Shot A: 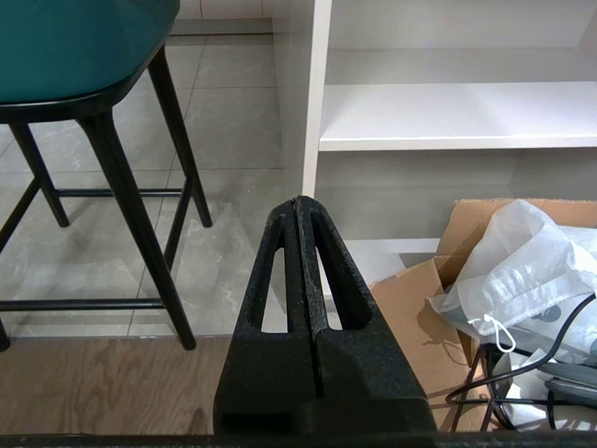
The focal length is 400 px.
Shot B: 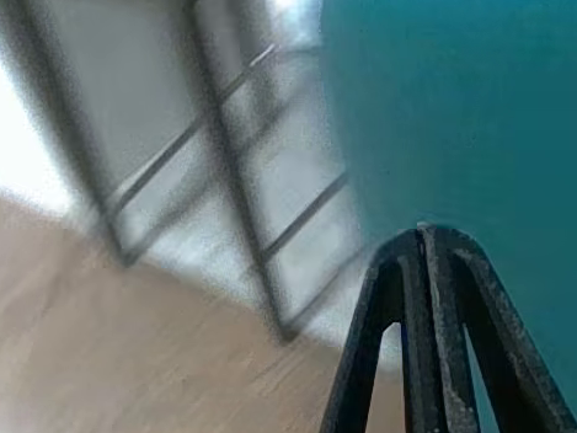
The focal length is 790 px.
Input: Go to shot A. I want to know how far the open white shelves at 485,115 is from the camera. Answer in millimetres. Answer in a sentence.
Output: The camera sees the open white shelves at 485,115 at a depth of 614 mm.
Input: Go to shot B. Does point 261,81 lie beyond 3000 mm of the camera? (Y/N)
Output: N
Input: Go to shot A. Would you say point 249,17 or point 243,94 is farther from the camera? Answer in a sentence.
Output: Given point 249,17 and point 243,94, the farther one from the lens is point 249,17.
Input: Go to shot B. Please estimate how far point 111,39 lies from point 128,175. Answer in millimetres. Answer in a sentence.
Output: As the crow flies, point 111,39 to point 128,175 is 249 mm.
